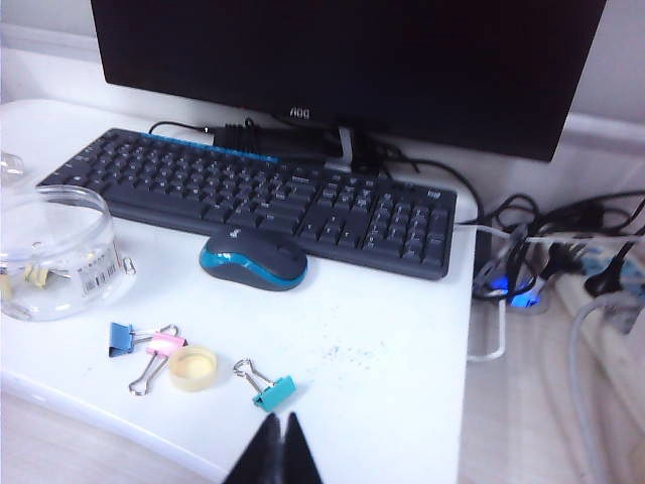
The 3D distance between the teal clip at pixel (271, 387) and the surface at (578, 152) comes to 0.461 m.
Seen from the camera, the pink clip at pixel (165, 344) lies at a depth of 0.337 m.
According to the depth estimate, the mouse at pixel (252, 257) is 0.393 m from the camera.
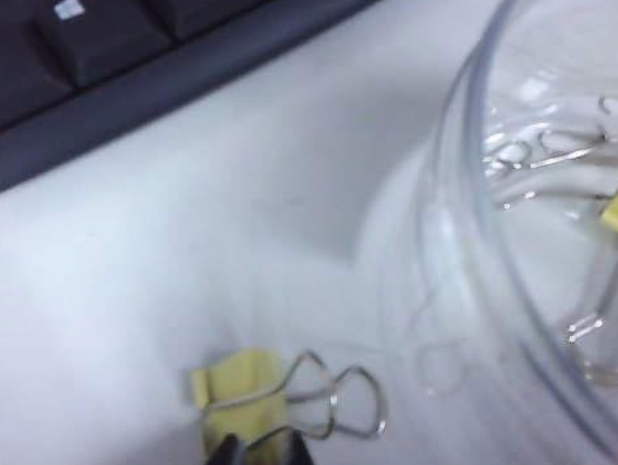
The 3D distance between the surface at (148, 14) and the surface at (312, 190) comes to 0.053 m.
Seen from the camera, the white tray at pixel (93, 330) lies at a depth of 0.124 m.
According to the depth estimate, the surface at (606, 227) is 0.132 m from the camera.
